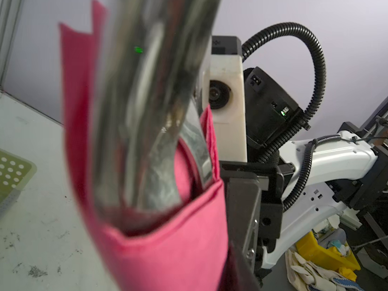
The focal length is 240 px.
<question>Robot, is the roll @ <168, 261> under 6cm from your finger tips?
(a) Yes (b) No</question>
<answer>a</answer>
